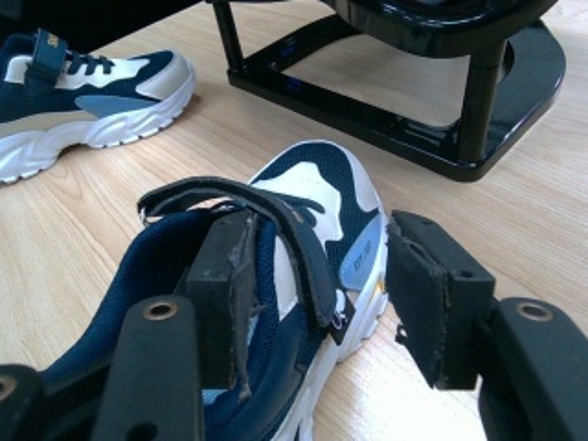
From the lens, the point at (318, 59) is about 41.0 centimetres away.
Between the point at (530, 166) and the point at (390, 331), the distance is 15.3 centimetres.
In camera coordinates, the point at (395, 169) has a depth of 28.0 centimetres.
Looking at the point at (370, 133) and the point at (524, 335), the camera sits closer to the point at (524, 335).
